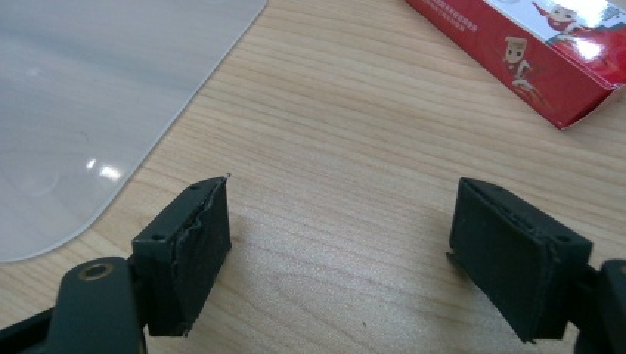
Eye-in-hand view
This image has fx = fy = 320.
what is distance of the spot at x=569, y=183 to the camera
114 mm

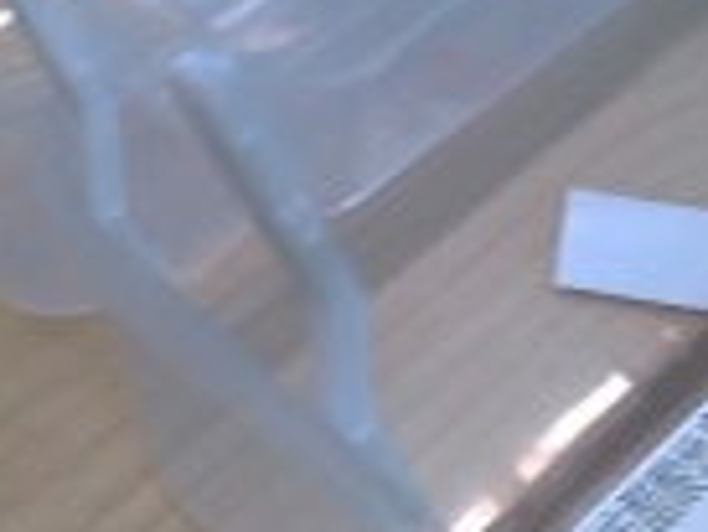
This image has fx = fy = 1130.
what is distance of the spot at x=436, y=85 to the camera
346 mm

